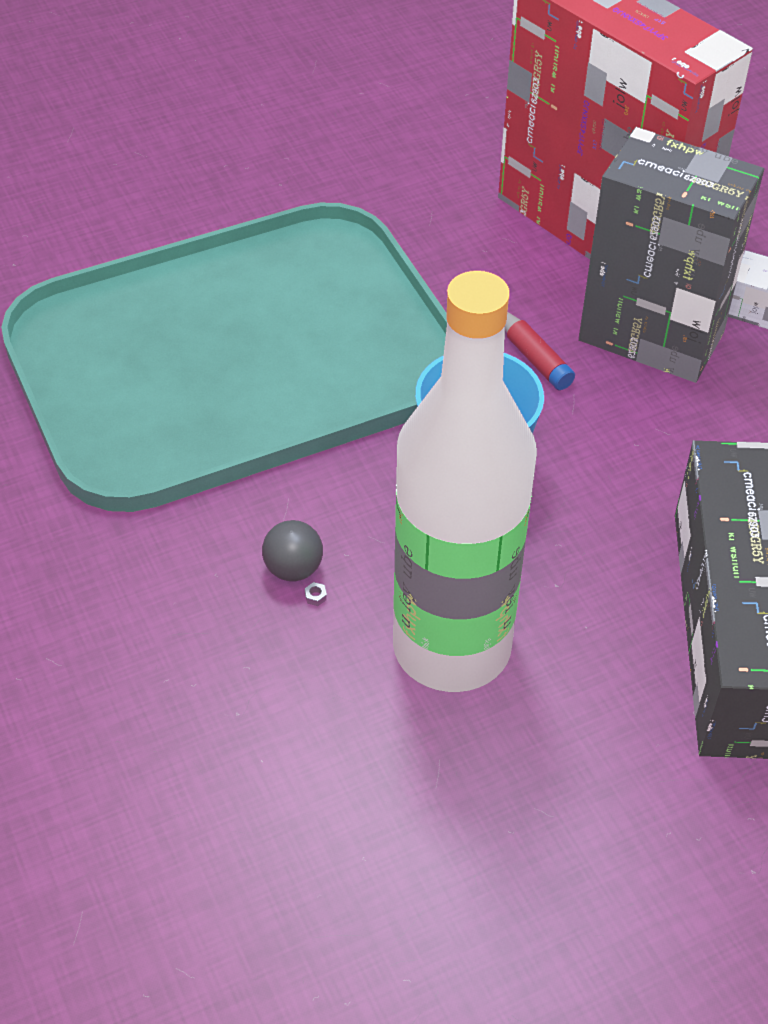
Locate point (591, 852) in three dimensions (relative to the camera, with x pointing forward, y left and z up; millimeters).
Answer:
(902, -120, -197)

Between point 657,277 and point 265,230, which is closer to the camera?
point 657,277

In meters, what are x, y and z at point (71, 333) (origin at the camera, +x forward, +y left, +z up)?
(1.162, 0.233, 0.133)

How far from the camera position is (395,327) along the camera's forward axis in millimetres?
1168

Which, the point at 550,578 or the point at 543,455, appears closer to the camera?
the point at 550,578

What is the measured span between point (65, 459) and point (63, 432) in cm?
2.6

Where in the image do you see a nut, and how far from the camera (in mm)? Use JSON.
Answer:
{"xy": [317, 589], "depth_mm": 1015}

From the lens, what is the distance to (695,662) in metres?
0.96

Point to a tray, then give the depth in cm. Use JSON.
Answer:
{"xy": [223, 354], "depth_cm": 114.9}

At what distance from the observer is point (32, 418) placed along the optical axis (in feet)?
3.65

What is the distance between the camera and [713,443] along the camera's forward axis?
3.273 ft

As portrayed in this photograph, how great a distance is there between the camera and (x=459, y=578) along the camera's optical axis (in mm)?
878

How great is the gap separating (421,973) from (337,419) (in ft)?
1.35

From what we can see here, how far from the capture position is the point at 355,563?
1.03 metres

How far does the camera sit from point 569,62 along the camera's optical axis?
1.12m

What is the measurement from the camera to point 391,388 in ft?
3.70

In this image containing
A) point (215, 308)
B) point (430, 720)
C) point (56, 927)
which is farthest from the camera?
point (215, 308)

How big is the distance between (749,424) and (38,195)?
0.59 meters

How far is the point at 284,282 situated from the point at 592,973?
0.58m
